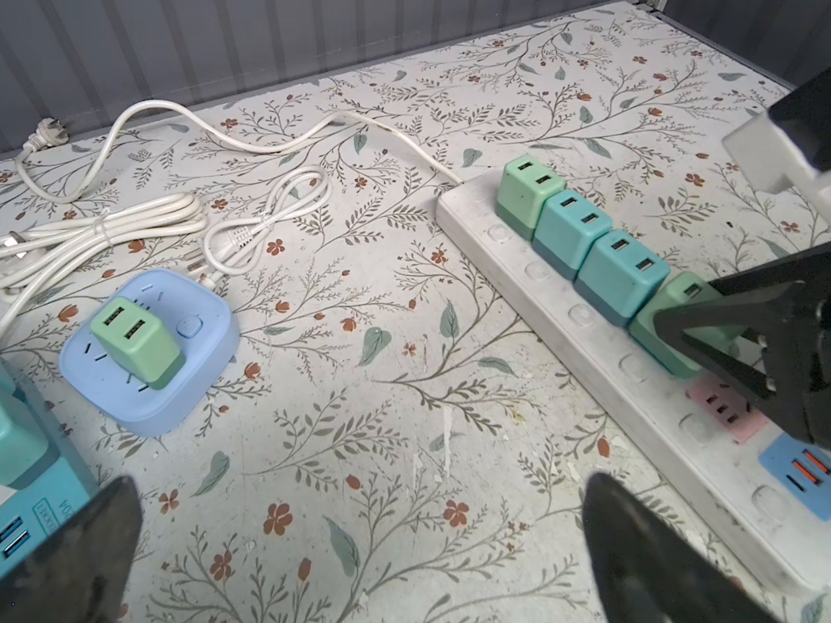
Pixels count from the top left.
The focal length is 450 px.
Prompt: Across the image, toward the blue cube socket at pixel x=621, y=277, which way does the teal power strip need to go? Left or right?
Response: Right.

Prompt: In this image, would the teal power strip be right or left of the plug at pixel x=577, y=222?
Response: Left.

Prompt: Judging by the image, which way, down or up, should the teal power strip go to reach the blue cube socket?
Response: Up.

